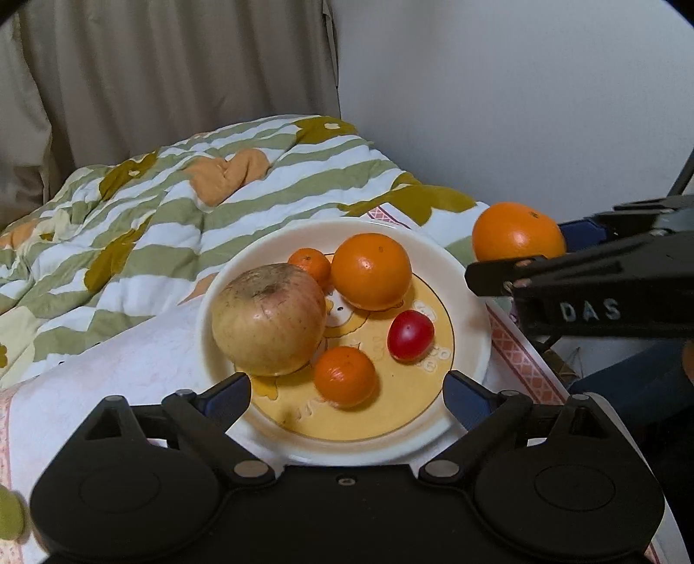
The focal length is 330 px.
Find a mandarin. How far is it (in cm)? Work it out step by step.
Location: (372, 269)
Opposite edges: (332, 272), (411, 272)
Span in the image = 411 - 332 = 79 px
Real span ≈ 5.6 cm
Distance = focal length * real span / span in the image = 330 * 5.6 / 79 = 23.4 cm
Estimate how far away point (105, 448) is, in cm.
5.6
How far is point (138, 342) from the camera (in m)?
0.233
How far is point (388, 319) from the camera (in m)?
0.240
